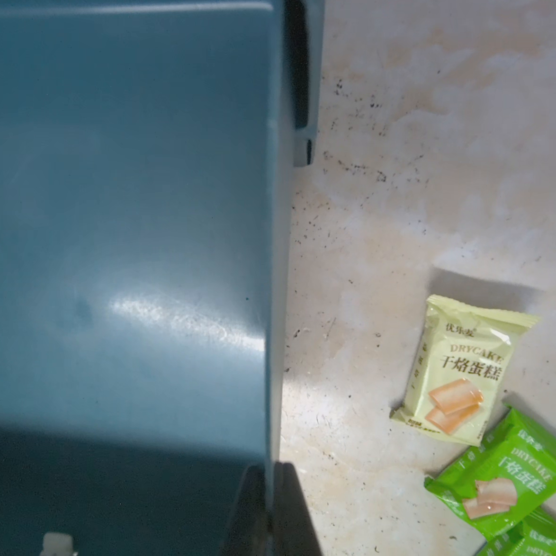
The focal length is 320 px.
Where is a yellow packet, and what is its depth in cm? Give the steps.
Pixel: (470, 337)
Edges: (441, 439), (483, 308)
Size in pixels = √((483 - 441)² + (439 - 308)²) = 138 px
Actual size ≈ 7.8 cm
Depth = focal length · actual size / size in pixels = 320 · 7.8 / 138 = 18.1 cm
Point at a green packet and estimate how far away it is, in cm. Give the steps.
Pixel: (511, 471)
Edges: (456, 514), (551, 434)
Size in pixels = √((551 - 456)² + (514 - 434)²) = 124 px
Actual size ≈ 7.2 cm
Depth = focal length · actual size / size in pixels = 320 · 7.2 / 124 = 18.6 cm
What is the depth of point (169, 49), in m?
0.094
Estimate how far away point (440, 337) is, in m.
0.178
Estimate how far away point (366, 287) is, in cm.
19.1
